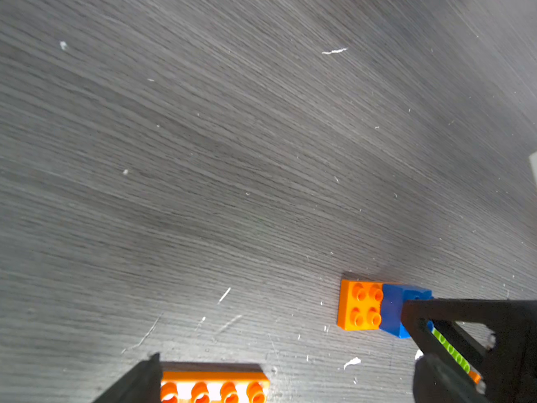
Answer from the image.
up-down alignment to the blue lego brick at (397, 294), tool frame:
down 4.0 centimetres
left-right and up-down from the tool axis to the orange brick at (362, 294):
right 5.7 centimetres, down 4.2 centimetres
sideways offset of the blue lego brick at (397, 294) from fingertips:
right 8.1 centimetres
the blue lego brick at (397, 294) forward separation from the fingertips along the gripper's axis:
8.7 centimetres
